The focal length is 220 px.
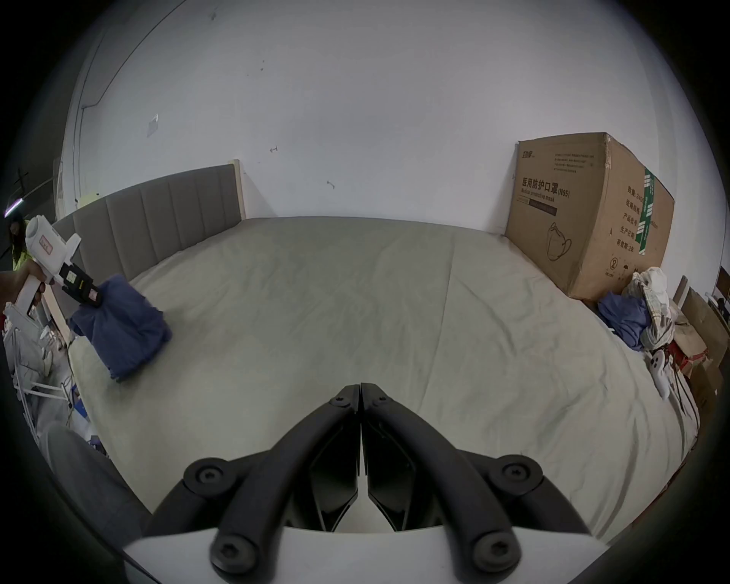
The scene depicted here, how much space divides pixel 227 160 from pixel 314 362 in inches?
56.04

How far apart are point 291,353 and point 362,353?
106 millimetres

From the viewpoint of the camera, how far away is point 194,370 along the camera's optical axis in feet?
0.819

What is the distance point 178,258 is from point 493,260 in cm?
117.2

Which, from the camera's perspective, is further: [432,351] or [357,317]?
[357,317]

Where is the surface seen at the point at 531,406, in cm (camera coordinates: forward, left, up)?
(21.0, -22.6, -15.4)

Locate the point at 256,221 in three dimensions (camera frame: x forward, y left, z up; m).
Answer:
(1.090, 0.622, 0.409)

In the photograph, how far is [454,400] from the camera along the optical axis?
0.773 feet

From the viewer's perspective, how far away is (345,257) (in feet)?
1.956

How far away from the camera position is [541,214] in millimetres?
612

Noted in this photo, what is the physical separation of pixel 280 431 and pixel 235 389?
0.093m

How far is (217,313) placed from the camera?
369mm

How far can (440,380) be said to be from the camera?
26.2 centimetres

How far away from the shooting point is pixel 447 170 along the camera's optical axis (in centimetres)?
88.1

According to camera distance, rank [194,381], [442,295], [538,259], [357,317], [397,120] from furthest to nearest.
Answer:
[397,120] > [538,259] > [442,295] > [357,317] > [194,381]

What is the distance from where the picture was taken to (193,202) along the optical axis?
76.1 cm

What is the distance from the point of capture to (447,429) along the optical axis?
203mm

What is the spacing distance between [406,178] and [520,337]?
0.893m

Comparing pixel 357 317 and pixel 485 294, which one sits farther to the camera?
pixel 485 294

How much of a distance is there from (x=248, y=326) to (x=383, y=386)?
0.830 ft

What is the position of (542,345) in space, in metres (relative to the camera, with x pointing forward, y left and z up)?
(0.301, -0.325, -0.096)

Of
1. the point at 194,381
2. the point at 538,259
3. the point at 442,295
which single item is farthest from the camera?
the point at 538,259

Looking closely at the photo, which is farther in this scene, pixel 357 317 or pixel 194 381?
pixel 357 317
